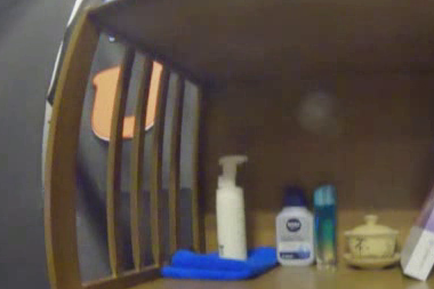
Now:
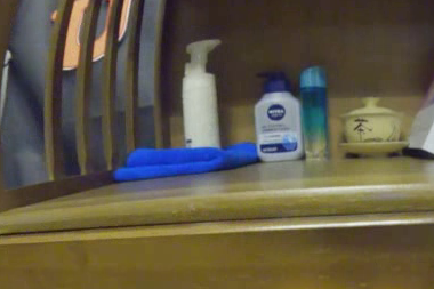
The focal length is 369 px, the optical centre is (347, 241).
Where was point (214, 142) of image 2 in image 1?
[242, 251]
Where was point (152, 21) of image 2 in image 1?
[189, 121]
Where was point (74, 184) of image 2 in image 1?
[132, 280]
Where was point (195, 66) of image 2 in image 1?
[227, 179]
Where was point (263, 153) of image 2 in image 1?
[281, 259]
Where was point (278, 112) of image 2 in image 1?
[294, 225]
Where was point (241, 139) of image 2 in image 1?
[264, 243]
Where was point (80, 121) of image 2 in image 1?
[133, 230]
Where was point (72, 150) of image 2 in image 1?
[128, 245]
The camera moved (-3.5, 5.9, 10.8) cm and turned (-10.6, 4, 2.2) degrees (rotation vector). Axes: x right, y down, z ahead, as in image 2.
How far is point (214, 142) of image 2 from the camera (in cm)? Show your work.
Same point in image 1: (242, 251)
Lens distortion: too large to triangulate
Depth ≈ 41.2 cm
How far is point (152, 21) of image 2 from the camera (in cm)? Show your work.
Same point in image 1: (189, 121)
Lens distortion: too large to triangulate
Depth ≈ 39.1 cm
